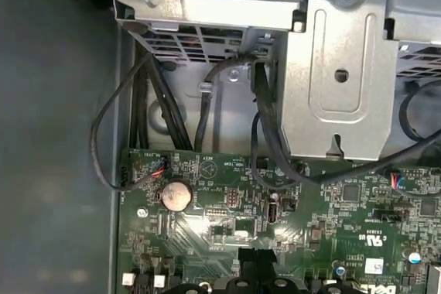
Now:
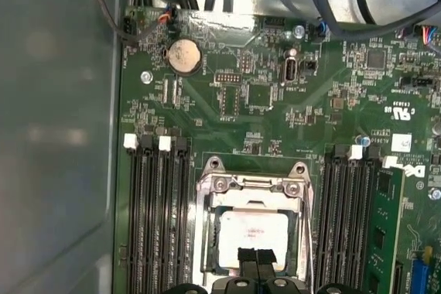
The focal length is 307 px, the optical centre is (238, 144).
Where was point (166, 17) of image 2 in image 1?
[159, 173]
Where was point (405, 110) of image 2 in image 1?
[377, 237]
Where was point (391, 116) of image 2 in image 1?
[365, 243]
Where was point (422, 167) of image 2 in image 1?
[393, 287]
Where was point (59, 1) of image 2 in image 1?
[65, 208]
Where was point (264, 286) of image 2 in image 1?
on the gripper
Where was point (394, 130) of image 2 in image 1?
[368, 255]
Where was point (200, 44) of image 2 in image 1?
[191, 182]
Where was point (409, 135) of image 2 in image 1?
[381, 259]
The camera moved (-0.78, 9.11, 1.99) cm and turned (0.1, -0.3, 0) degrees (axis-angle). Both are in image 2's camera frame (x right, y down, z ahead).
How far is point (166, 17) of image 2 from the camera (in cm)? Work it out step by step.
Same point in image 1: (159, 173)
Lens distortion: small
Corrected for the turn = (159, 173) rotated by (-0.1, 0.3, 0) degrees = (161, 174)
Shift in y = 174 - 17 = 157 px
Pixels from centre = 174 - 144 = 30 px
Depth = (focal length * move down - pixels from centre * move ahead) / shift = (307 * 9.11 - 30 * 1.99) / 157 = (2796.77 - 59.7) / 157 = 2737.07 / 157 = 17.4 cm
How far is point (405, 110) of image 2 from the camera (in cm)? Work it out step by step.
Same point in image 1: (377, 237)
Lens distortion: small
Corrected for the turn = (377, 237) rotated by (-0.1, 0.3, 0) degrees = (379, 238)
Shift in y = 238 - 110 = 128 px
Pixels from centre = 238 - 144 = 94 px
Depth = (focal length * move down - pixels from centre * move ahead) / shift = (307 * 9.11 - 94 * 1.99) / 128 = (2796.77 - 187.06) / 128 = 2609.71 / 128 = 20.4 cm
